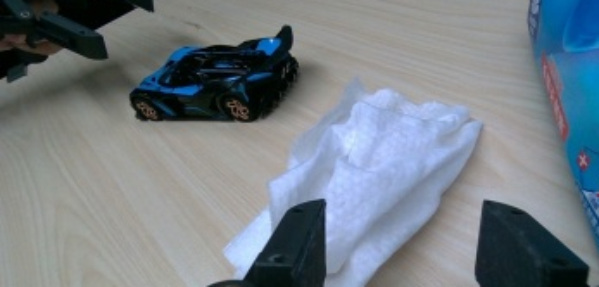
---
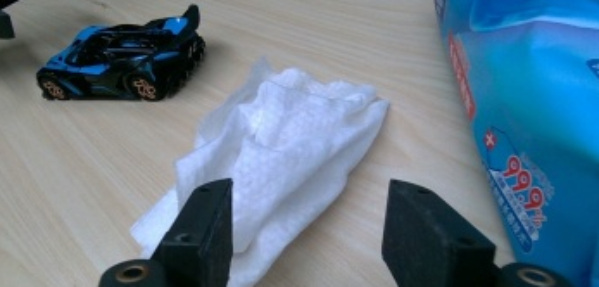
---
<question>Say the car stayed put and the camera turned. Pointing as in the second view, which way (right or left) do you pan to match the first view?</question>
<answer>left</answer>
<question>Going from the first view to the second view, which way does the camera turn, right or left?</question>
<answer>right</answer>
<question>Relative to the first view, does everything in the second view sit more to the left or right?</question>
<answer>left</answer>
